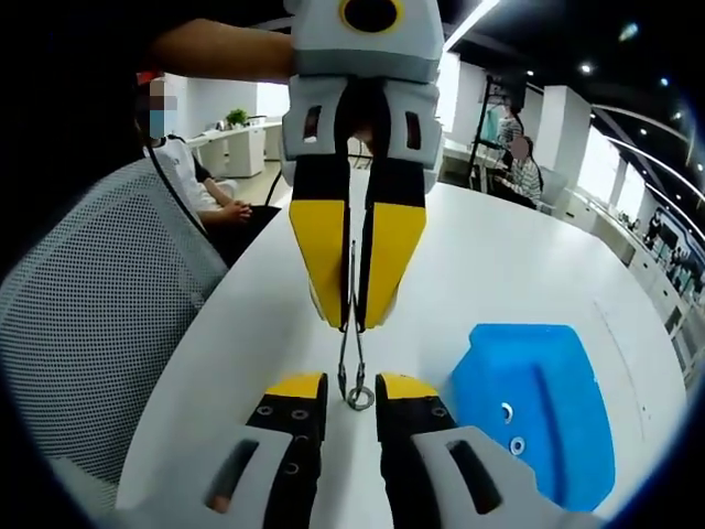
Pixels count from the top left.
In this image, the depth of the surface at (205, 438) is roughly 102 millimetres.
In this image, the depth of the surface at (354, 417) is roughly 134 millimetres.
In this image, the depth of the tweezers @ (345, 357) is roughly 173 millimetres.
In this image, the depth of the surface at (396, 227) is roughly 82 millimetres.
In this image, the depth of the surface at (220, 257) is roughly 244 millimetres.
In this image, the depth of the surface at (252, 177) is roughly 2902 millimetres.
